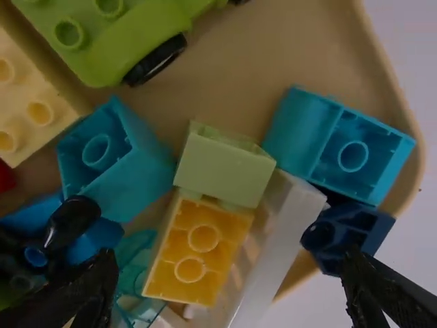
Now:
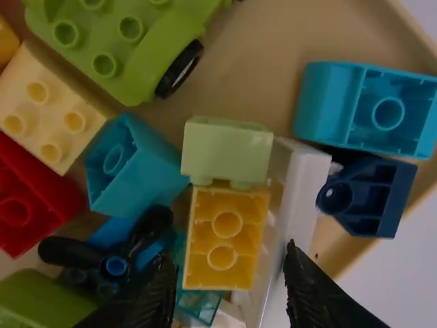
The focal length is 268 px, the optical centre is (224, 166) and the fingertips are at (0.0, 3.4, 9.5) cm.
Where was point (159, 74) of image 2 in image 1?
[132, 61]
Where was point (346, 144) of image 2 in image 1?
[310, 177]
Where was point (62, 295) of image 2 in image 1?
out of view
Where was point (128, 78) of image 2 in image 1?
[95, 56]
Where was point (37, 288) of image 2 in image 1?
out of view
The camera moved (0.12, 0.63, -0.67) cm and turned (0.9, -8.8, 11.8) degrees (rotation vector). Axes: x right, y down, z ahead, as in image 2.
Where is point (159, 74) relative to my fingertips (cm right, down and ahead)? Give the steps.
In image 1: (132, 61)
Lens distortion: small
Without the rotation = (132, 61) rotated by (-0.9, 8.8, -11.8) degrees = (158, 86)
Disparity in y = 86 - 74 = 12 px
Pixels from centre = 86 - 166 = -80 px
Depth = (focal length * move down - pixels from centre * move ahead) / disparity = (268 * 0.63 - (-80) * (-0.67)) / 12 = (168.84 - 53.6) / 12 = 115.24 / 12 = 9.6 cm
Right of the camera = (x - centre x) * depth / focal length = (159 - 224) * 9.6 / 268 = -2.3 cm
Down from the camera = (y - centre y) * depth / focal length = (74 - 166) * 9.6 / 268 = -3.3 cm
Offset = (right, down, depth) - fingertips = (-2.3, -3.3, 9.6) - (0.0, 3.4, 9.5) = (-2.3, -6.7, 0.1) cm
Between the fingers? no
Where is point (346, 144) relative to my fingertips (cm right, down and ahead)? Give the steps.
In image 1: (310, 177)
Lens distortion: small
Without the rotation = (310, 177) rotated by (-0.9, 8.8, -11.8) degrees = (359, 159)
Disparity in y = 159 - 144 = 15 px
Pixels from centre = 159 - 166 = -7 px
Depth = (focal length * move down - pixels from centre * move ahead) / disparity = (268 * 0.63 - (-7) * (-0.67)) / 15 = (168.84 - 4.69) / 15 = 164.15 / 15 = 10.9 cm
Right of the camera = (x - centre x) * depth / focal length = (346 - 224) * 10.9 / 268 = 5.0 cm
Down from the camera = (y - centre y) * depth / focal length = (144 - 166) * 10.9 / 268 = -0.9 cm
Offset = (right, down, depth) - fingertips = (5.0, -0.9, 10.9) - (0.0, 3.4, 9.5) = (5.0, -4.3, 1.4) cm
Between the fingers? no
